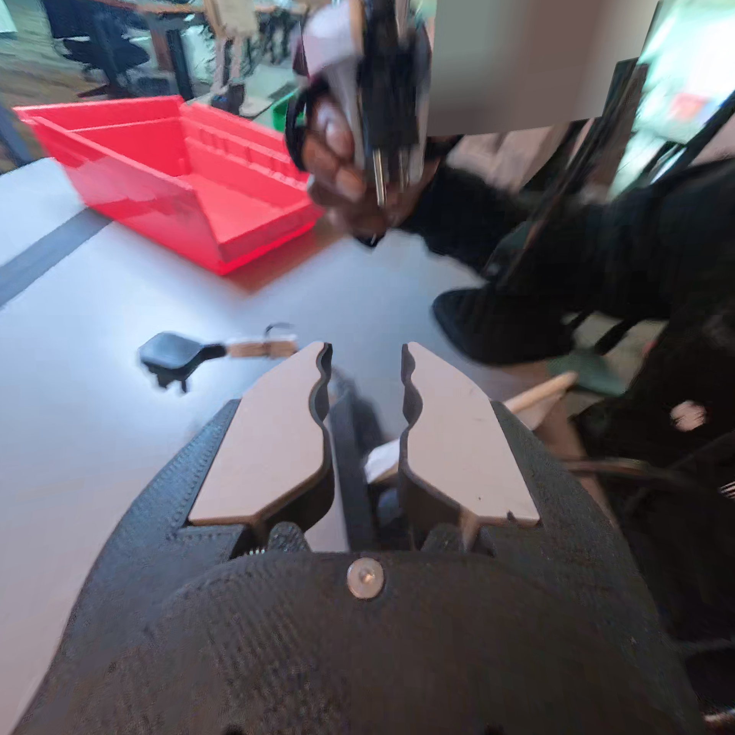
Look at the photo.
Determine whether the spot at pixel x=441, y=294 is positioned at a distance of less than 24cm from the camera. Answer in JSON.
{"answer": false}
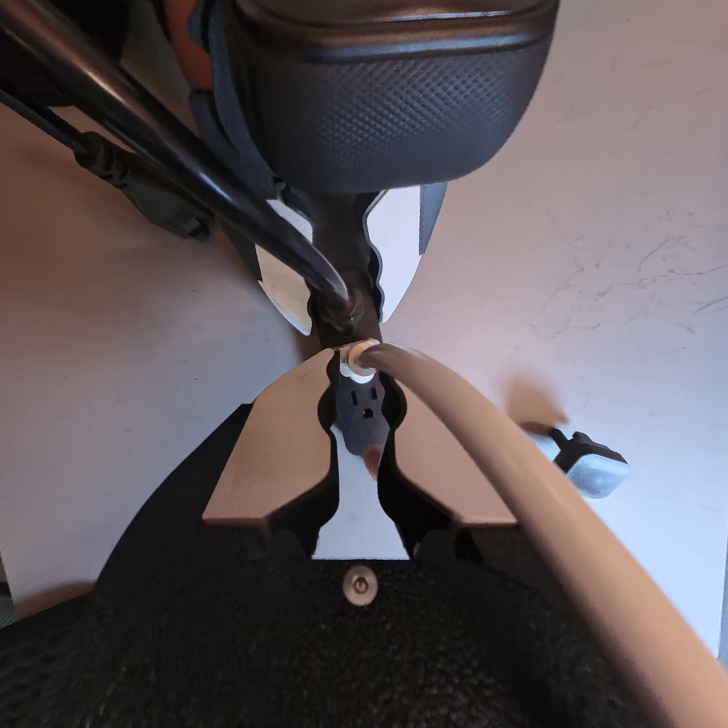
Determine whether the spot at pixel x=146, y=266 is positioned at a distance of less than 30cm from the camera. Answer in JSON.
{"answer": true}
